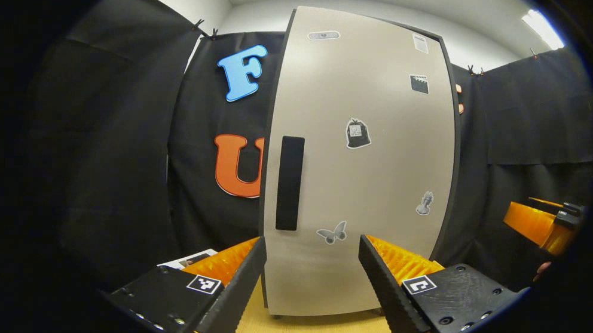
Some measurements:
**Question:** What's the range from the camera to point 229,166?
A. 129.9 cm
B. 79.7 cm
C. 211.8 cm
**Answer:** B. 79.7 cm

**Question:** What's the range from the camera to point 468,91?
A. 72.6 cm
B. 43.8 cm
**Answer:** A. 72.6 cm

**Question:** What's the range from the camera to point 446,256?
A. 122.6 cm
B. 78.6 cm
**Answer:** B. 78.6 cm

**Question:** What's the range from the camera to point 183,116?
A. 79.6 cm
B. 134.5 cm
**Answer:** A. 79.6 cm

